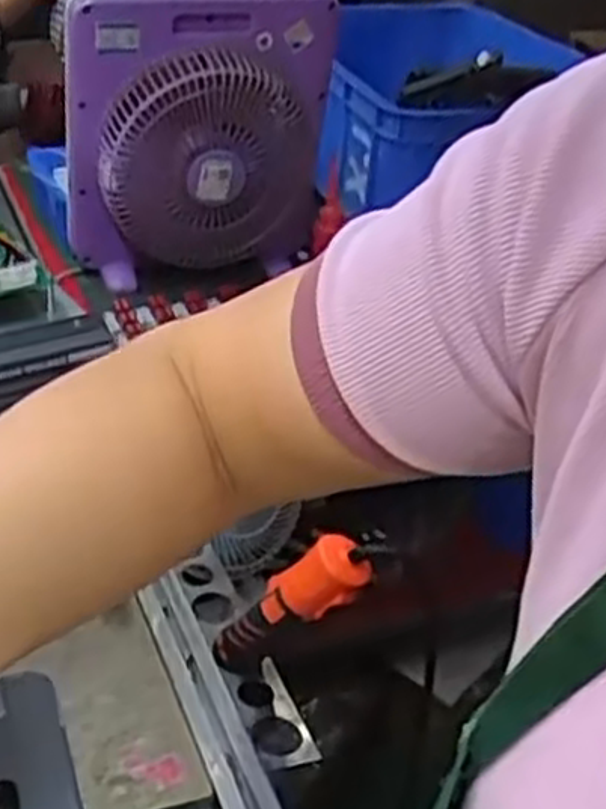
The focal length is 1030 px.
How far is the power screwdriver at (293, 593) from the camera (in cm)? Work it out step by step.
Edges: (222, 665), (361, 547)
Physical size parallel to the image plane ≈ 14.2 cm
Size in the image = √((361 − 222)² + (665 − 547)²) = 182 px
Distance from the camera = focal length × physical size ÷ size in the image = 1030 × 14.2 ÷ 182 = 80.4 cm
